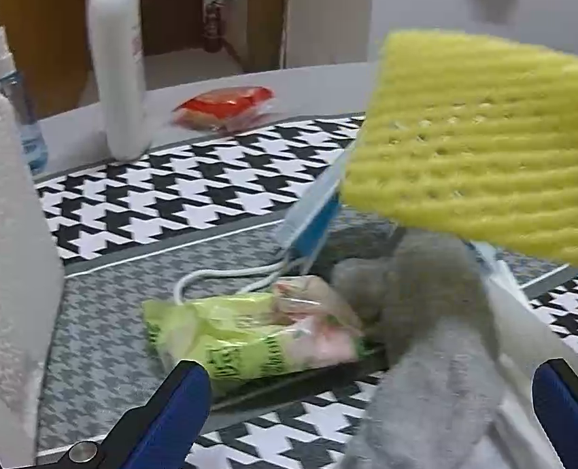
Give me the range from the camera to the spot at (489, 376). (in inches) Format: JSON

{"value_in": 5}

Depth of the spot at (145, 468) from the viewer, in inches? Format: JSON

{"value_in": 3}

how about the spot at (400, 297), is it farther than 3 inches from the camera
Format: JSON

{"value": true}

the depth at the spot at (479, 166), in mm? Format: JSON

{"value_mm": 116}

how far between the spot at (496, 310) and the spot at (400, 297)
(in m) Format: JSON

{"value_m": 0.05}

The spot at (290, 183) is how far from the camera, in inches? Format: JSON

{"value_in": 11}

